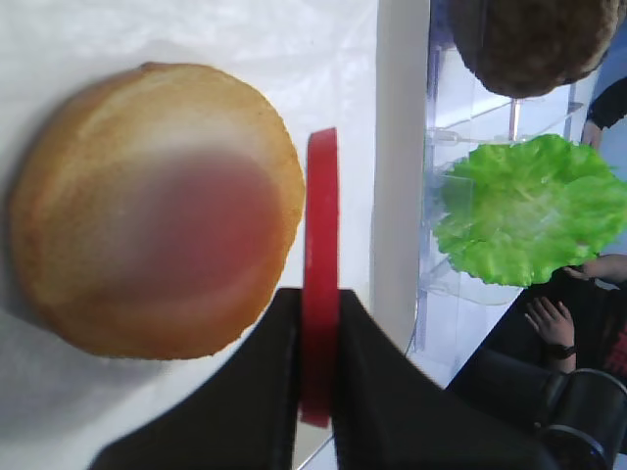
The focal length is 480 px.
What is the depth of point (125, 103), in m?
0.126
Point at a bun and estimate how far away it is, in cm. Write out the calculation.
Pixel: (155, 205)
Opposite edges: (152, 357), (160, 63)
Apparent span = sqrt((160 - 152)^2 + (357 - 63)^2) = 294 px
Physical span ≈ 8.6 cm
Depth = focal length * physical span / apparent span = 480 * 8.6 / 294 = 14.0 cm
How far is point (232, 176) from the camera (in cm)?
15.0
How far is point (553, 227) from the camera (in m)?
0.307
